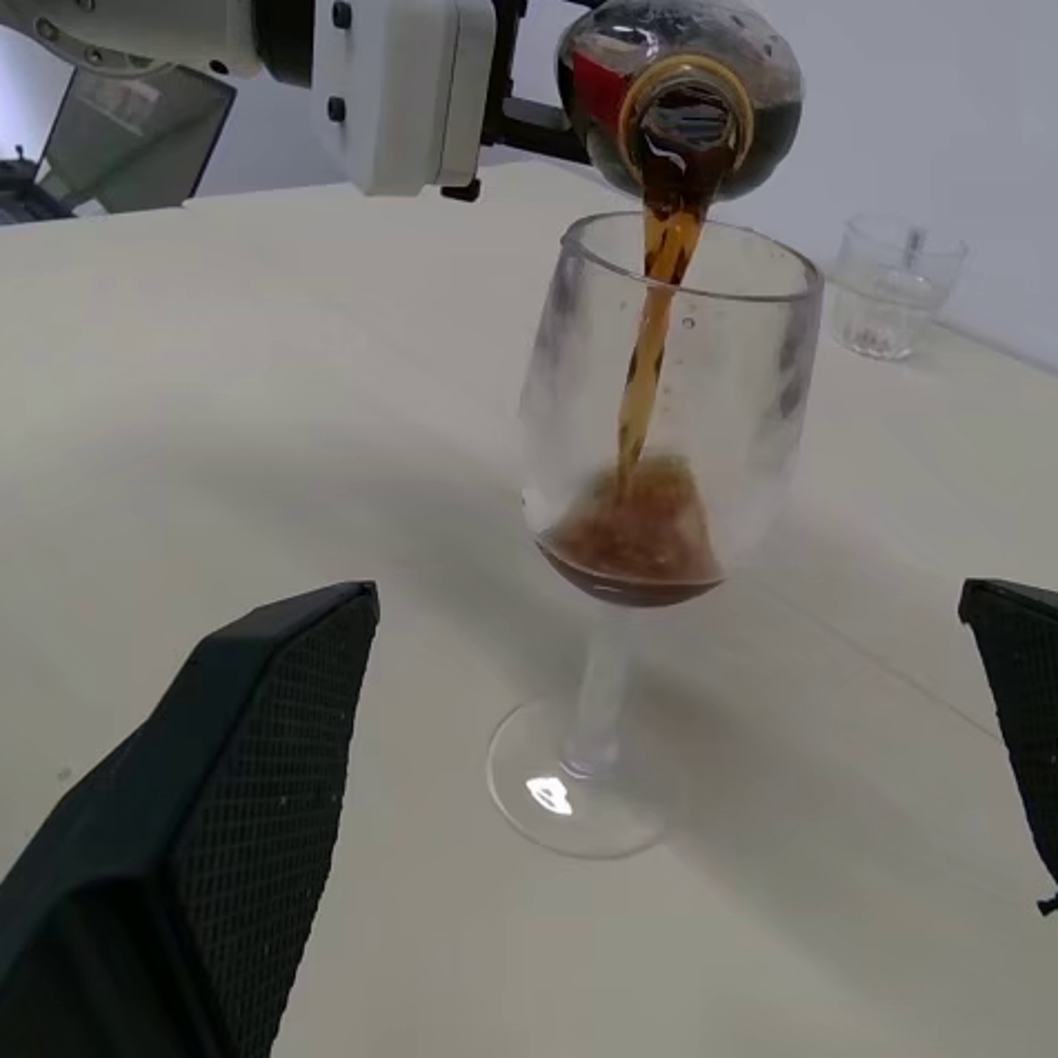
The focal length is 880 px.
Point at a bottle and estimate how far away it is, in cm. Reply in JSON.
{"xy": [690, 67], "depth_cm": 18.2}
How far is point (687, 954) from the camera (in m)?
0.26
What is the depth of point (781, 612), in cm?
39.5
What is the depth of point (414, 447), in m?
0.46
